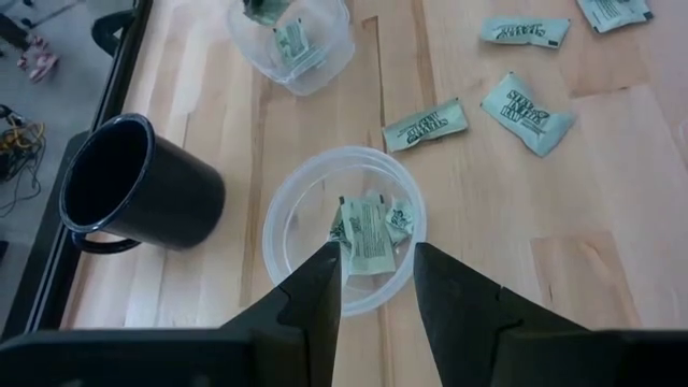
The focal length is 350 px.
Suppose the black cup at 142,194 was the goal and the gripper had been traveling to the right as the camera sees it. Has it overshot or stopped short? overshot
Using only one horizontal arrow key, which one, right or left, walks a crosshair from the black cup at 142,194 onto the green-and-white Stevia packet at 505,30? right
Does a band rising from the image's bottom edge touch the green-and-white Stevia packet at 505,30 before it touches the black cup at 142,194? no
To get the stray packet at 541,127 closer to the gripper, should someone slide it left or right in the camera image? left
